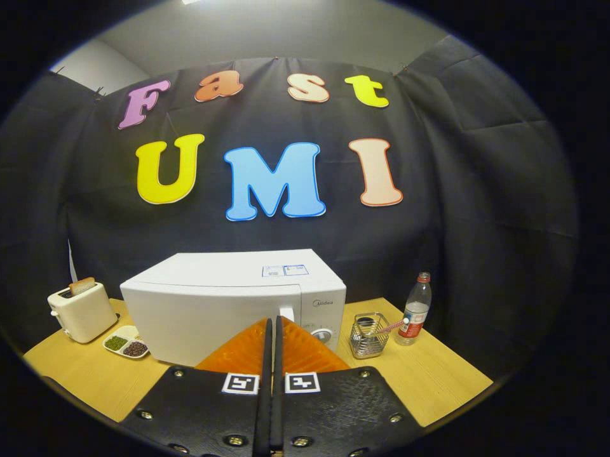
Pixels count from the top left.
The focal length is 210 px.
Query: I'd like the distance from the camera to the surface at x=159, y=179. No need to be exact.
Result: 25 in
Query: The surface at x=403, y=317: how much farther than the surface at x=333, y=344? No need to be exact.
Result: 3 in
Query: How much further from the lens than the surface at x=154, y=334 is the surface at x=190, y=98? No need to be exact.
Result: 15 in
